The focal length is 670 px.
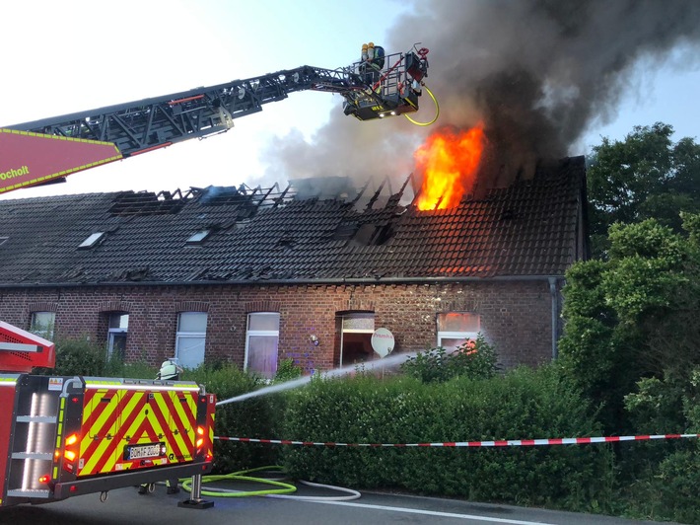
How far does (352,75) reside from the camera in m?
14.5

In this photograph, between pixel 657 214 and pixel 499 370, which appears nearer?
pixel 499 370

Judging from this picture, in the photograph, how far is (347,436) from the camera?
9.34 m

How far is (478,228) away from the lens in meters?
15.2

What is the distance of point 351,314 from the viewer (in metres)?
15.4

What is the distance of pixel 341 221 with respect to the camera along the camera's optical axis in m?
17.6

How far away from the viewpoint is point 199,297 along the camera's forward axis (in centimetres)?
1686

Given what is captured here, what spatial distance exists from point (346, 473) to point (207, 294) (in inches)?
335

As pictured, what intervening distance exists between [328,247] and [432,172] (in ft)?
11.1

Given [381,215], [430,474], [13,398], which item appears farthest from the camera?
[381,215]

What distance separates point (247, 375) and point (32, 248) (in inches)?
500

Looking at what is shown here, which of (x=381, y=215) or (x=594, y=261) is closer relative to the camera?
(x=594, y=261)

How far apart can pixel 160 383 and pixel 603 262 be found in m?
6.58

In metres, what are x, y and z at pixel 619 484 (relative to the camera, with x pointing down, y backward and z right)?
(2.94, -8.94, 3.59)

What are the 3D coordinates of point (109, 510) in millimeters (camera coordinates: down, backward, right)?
(2840, -7695, -2750)

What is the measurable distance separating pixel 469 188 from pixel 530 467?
9.40 m

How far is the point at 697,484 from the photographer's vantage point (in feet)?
25.8

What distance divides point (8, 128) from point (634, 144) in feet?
69.0

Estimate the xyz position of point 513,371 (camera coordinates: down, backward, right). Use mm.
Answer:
(1711, -10555, 2563)

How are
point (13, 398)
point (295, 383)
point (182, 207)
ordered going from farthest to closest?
1. point (182, 207)
2. point (295, 383)
3. point (13, 398)

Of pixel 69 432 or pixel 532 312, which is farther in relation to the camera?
pixel 532 312

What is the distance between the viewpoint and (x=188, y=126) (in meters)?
12.2

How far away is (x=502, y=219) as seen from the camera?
15.2 metres
